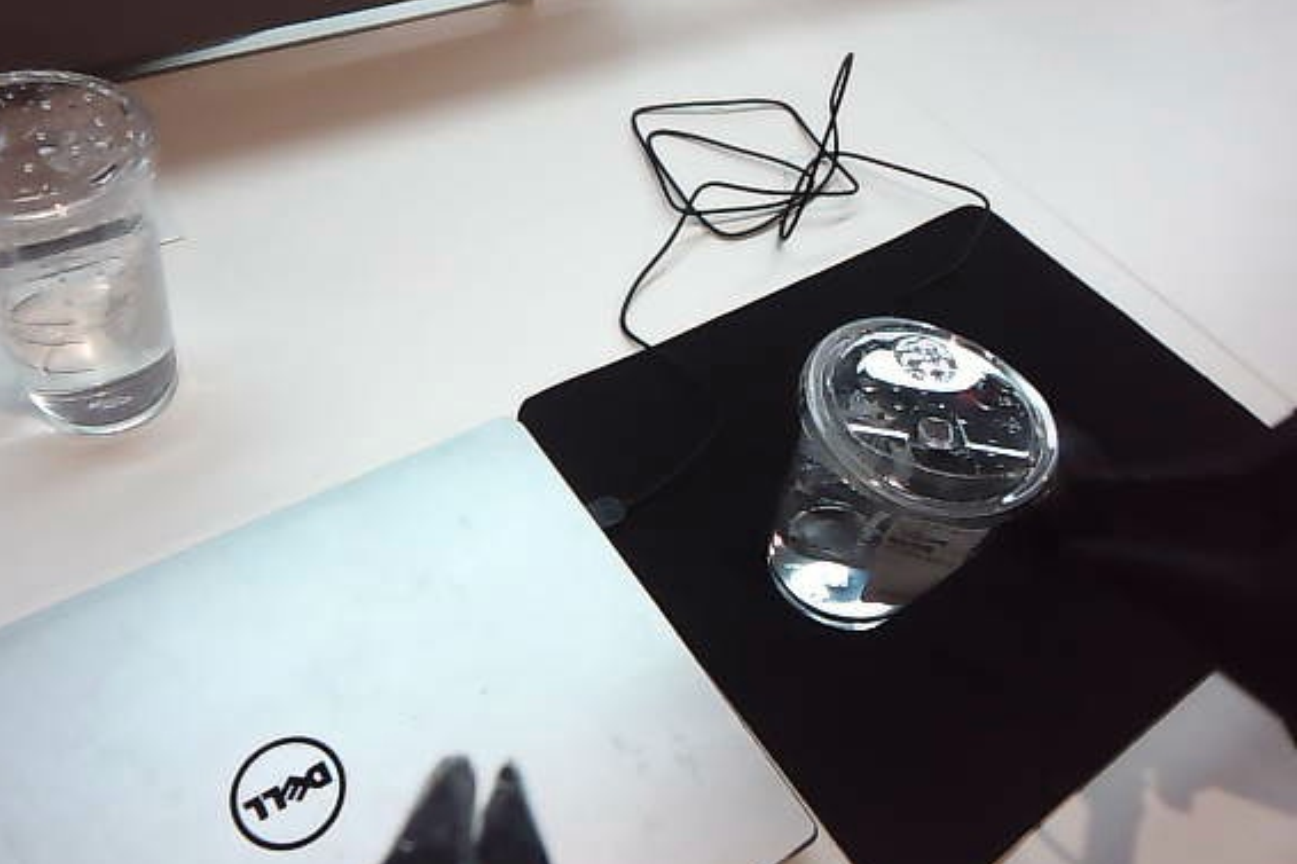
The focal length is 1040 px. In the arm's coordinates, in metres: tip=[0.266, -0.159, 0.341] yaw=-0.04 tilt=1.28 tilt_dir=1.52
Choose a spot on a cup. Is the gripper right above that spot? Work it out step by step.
Cup: at (906, 468)
Spot straight below the gripper: below the image
Gap right in the image ~ 0.138 m
Gap up in the image ~ 0.207 m
Image right, in the arm's axes = (cos(yaw), sin(yaw)) = (cos(-0.04), sin(-0.04)) = (0.999, -0.040)
Image up, in the arm's axes = (-sin(yaw), cos(yaw)) = (0.040, 0.999)
Move = gap right * image right + gap up * image up = 0.138 * (0.999, -0.040) + 0.207 * (0.040, 0.999) = (0.146, 0.201) m
Target = tip + move = (0.266, -0.159) + (0.146, 0.201) = (0.412, 0.042) m
Length of the move = sqrt(0.146**2 + 0.201**2) = 0.248 m
Lined up (within 0.02 m)? 0.248 >= 0.02, so no
